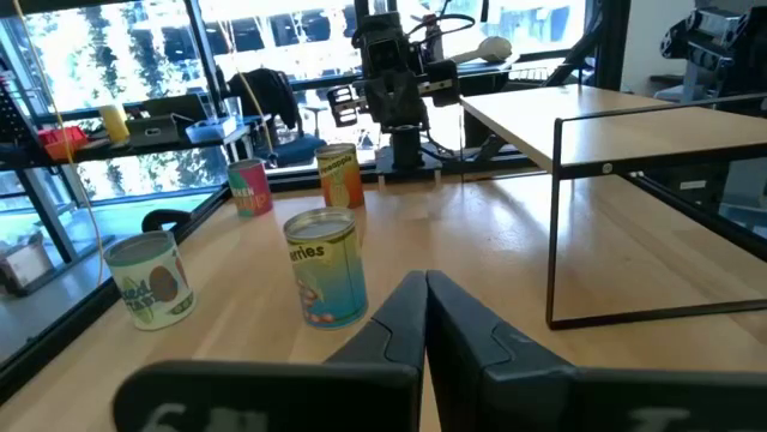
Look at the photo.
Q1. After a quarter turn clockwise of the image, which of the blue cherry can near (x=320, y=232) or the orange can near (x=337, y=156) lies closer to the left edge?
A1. the blue cherry can

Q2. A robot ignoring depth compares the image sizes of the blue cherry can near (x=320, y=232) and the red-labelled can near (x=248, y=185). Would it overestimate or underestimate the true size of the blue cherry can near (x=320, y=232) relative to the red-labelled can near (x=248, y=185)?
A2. overestimate

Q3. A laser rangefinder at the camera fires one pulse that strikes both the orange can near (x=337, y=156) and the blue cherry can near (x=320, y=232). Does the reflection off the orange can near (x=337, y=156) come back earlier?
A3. no

